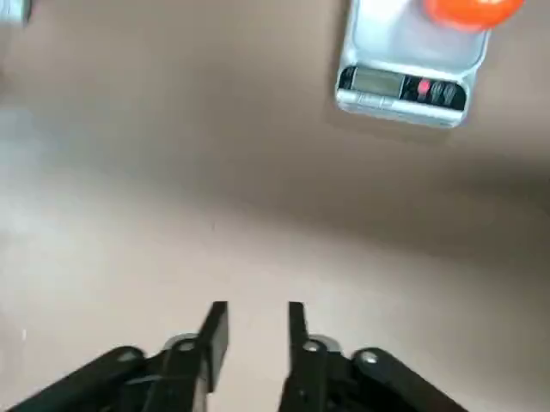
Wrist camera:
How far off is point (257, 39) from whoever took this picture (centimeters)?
38.4

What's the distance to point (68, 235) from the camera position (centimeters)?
41.2

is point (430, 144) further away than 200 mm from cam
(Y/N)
Y

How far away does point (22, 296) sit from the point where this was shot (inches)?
16.6

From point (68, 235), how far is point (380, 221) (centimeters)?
38.4

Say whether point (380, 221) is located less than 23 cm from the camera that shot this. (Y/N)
N

